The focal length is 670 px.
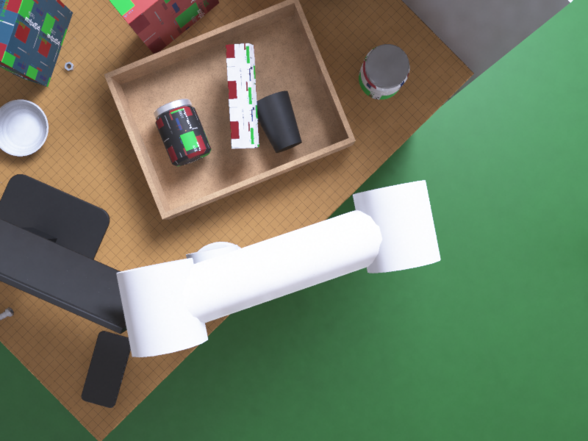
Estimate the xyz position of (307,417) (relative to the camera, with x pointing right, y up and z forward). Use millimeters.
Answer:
(44, -636, 2148)

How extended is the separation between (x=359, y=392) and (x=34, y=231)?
4.025ft

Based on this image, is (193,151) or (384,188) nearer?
(384,188)

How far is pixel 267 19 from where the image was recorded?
51.68 inches

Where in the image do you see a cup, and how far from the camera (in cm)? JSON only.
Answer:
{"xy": [278, 121], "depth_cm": 127.7}

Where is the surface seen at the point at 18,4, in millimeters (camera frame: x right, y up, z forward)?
(-472, 370, 1143)

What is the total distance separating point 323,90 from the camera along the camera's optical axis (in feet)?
4.429

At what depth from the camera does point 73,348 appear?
1.353 metres

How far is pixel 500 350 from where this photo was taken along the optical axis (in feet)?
7.044

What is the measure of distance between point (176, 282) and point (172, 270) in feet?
0.053

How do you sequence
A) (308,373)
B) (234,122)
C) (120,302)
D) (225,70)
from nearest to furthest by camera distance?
(120,302) < (234,122) < (225,70) < (308,373)

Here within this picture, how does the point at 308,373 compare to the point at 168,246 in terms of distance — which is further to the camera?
the point at 308,373

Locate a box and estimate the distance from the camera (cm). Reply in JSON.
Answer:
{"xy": [242, 95], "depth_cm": 124.3}

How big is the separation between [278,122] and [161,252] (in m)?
0.356

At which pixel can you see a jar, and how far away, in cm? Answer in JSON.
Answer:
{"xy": [384, 71], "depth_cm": 124.3}

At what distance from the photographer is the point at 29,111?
4.423ft

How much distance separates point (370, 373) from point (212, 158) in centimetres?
109.0

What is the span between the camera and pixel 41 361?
1.353 metres

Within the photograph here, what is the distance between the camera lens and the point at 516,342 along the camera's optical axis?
2147 millimetres

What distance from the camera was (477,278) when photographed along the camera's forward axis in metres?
2.148
